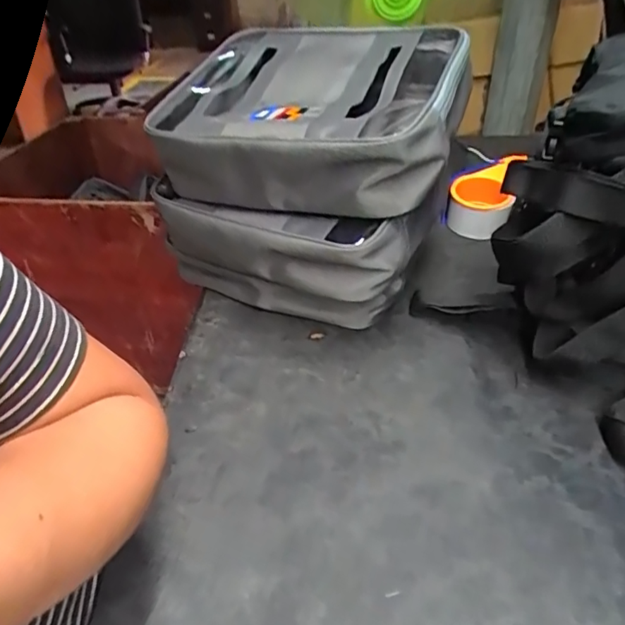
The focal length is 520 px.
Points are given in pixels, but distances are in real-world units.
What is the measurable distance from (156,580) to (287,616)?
9.2 centimetres

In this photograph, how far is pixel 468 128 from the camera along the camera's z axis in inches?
54.07

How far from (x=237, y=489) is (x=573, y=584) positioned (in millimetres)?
240

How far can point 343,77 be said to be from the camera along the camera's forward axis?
1.681 ft

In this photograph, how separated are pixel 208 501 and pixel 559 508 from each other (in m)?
0.261

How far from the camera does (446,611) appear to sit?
0.326m

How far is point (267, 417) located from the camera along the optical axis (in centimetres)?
45.2

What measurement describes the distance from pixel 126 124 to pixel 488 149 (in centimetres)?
123.9

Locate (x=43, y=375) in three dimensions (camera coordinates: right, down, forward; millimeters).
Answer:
(-125, 29, 240)

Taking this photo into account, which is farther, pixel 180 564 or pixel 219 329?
pixel 219 329

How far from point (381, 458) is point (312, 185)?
23.4cm

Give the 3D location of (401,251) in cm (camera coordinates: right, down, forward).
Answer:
(7.9, -5.4, 45.9)

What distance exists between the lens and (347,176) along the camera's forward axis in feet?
1.363

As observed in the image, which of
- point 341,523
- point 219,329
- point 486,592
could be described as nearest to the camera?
point 486,592

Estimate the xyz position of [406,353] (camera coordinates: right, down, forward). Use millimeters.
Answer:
(93, 40, 513)

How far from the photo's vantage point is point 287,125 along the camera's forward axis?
434mm

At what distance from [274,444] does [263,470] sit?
26 mm

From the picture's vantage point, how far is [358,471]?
40.6 centimetres

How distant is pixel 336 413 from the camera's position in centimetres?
45.7

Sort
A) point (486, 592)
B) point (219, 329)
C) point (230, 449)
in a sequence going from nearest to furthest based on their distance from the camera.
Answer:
point (486, 592)
point (230, 449)
point (219, 329)

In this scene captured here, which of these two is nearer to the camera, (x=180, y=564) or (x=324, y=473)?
(x=180, y=564)

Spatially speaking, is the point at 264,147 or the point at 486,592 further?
the point at 264,147

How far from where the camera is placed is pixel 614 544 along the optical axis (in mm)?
358
